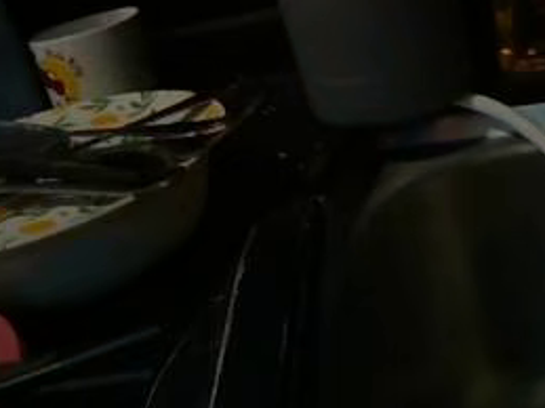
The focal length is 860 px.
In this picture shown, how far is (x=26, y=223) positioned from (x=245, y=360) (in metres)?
0.319

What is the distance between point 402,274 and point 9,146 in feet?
0.737

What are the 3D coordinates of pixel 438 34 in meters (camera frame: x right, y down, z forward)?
(0.099, -0.102, 0.492)

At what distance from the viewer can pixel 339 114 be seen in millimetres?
520

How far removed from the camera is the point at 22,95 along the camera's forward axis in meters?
0.690

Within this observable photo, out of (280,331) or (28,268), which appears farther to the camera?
(28,268)

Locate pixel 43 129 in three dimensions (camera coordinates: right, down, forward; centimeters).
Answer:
(-12.5, -4.3, 48.1)

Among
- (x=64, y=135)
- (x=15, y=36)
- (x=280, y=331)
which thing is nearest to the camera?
(x=280, y=331)

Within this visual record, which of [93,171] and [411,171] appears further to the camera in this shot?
[411,171]

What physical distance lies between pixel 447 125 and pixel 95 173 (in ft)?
0.757

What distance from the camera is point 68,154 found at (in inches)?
16.72

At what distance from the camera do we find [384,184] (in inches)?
19.88

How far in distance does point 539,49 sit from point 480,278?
0.150 m

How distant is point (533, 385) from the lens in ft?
1.748

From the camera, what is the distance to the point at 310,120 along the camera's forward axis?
1.811ft

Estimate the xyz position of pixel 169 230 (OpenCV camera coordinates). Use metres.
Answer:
(-0.045, 0.010, 0.389)

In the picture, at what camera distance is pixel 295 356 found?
0.253 ft

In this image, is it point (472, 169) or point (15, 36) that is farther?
point (15, 36)

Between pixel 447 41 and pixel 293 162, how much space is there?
11.9 cm

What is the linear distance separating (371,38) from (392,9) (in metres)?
0.021

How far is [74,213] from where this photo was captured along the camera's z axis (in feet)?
1.218

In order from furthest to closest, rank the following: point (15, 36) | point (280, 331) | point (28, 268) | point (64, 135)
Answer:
point (15, 36) > point (64, 135) > point (28, 268) > point (280, 331)

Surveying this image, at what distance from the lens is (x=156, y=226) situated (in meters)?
0.378
